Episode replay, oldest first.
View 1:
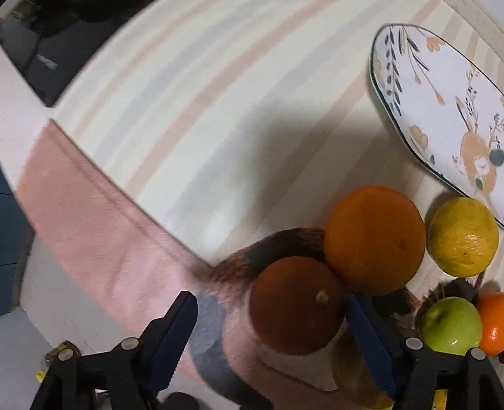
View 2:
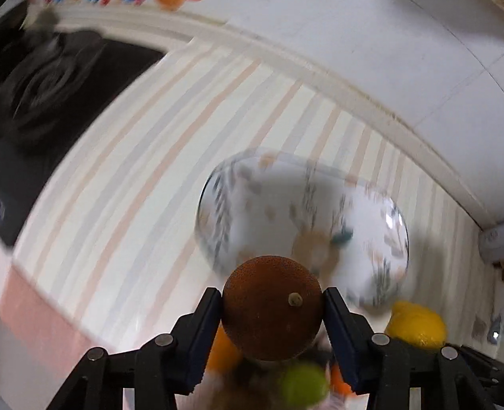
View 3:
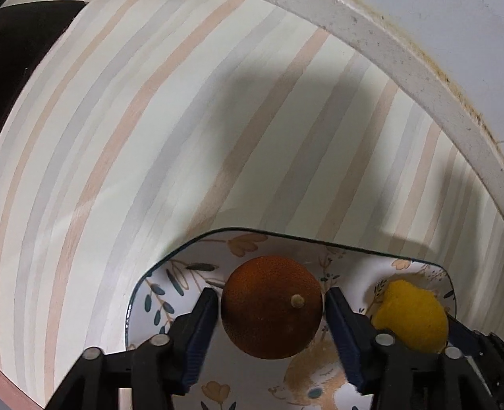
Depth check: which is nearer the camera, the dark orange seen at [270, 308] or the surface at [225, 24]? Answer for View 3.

The dark orange seen at [270, 308] is closer.

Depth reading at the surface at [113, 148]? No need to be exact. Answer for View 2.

It's 283 millimetres away.

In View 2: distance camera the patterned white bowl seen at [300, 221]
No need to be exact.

About 288 millimetres.

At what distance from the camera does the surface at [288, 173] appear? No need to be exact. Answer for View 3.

I'd say 164 millimetres.

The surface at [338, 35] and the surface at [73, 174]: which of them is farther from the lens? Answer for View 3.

My answer is the surface at [338, 35].

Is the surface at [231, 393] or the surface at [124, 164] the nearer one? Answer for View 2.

The surface at [231, 393] is closest.

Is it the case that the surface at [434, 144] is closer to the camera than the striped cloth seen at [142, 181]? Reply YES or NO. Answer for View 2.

NO

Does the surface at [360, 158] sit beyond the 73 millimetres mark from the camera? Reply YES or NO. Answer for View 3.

YES

